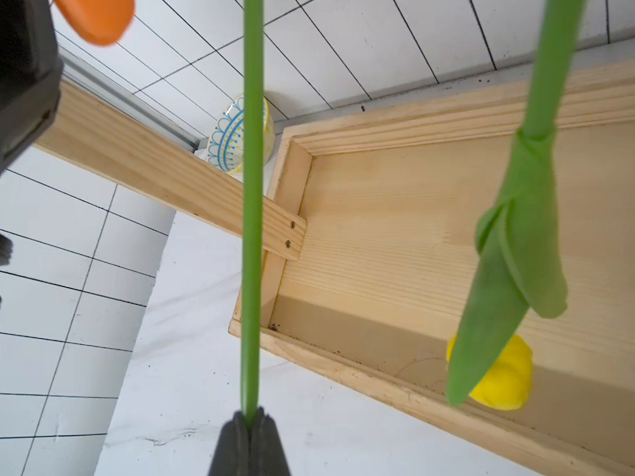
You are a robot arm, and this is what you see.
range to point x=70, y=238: 537 mm
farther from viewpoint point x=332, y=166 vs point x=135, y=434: point x=135, y=434
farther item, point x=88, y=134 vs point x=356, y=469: point x=356, y=469
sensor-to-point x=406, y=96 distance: 434 mm
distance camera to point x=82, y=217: 552 mm
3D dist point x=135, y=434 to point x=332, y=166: 467 mm
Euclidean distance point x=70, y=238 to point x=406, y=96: 542 mm
